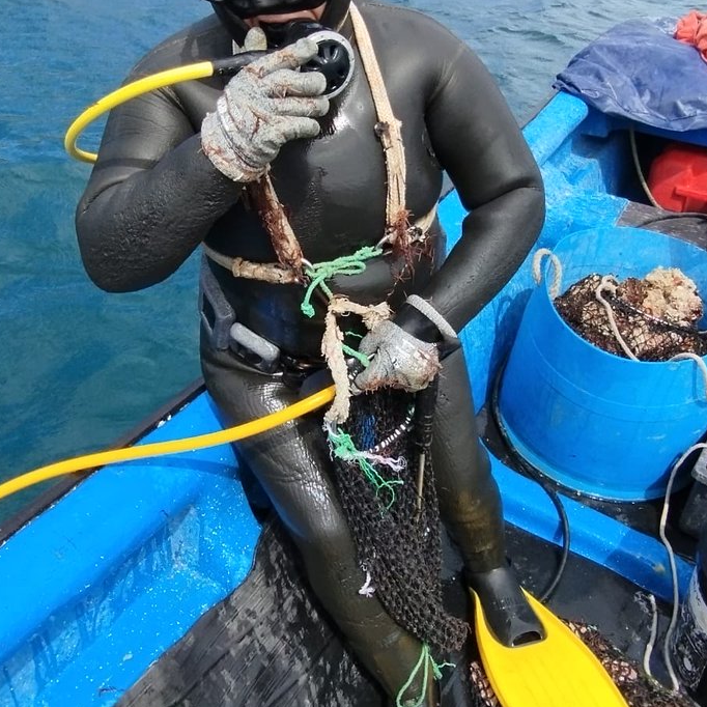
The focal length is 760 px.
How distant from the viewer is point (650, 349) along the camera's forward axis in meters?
2.70

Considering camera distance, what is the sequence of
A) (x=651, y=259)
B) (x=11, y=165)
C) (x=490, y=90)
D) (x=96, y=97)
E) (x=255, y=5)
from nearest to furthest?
(x=255, y=5) < (x=490, y=90) < (x=651, y=259) < (x=11, y=165) < (x=96, y=97)

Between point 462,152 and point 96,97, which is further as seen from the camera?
point 96,97

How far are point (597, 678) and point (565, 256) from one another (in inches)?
64.1

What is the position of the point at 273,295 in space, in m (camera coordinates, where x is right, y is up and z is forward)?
(-0.21, 0.16, 2.00)

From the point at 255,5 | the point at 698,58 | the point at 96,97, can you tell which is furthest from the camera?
the point at 96,97

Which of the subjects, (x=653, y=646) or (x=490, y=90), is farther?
(x=653, y=646)

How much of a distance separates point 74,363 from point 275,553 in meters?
3.01

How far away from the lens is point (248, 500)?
2.37 m

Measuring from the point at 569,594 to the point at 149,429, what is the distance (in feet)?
4.84

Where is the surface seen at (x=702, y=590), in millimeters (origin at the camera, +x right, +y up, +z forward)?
(961, -648, 2126)

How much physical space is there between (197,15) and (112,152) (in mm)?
9182

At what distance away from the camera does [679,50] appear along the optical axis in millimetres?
4261

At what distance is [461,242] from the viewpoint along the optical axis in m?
1.99

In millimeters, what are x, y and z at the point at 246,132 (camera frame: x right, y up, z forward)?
(-199, 411, 1378)

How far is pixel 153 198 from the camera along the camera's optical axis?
1.50 metres

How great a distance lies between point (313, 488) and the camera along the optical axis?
80.8 inches

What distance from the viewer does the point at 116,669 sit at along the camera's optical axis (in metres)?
1.96

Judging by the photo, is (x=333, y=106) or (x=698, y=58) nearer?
(x=333, y=106)

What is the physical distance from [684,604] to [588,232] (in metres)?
1.43

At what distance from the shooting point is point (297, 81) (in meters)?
1.36

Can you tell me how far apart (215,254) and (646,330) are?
1625mm

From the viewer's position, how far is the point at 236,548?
229 cm
